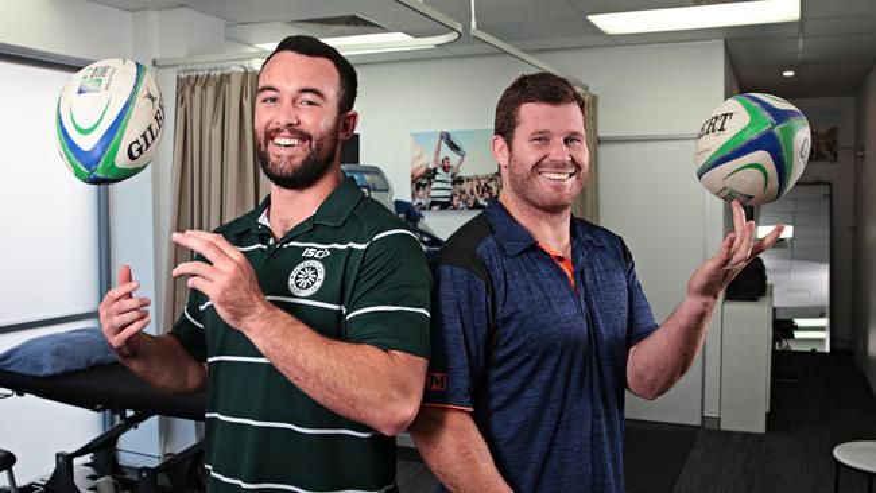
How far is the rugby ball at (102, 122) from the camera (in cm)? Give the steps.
Edges: (108, 58), (108, 184)
True size ≈ 28.0 cm
Size in the image = 184 − 58 = 126 px
Focal length ≈ 870 px
Depth = focal length × true size ÷ size in the image = 870 × 28.0 ÷ 126 = 193.3 cm
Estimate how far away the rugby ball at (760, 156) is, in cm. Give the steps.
Edges: (695, 149), (811, 148)
True size ≈ 23.3 cm
Size in the image = √((811 − 695)² + (149 − 148)²) = 116 px
Depth = focal length × true size ÷ size in the image = 870 × 23.3 ÷ 116 = 174.8 cm
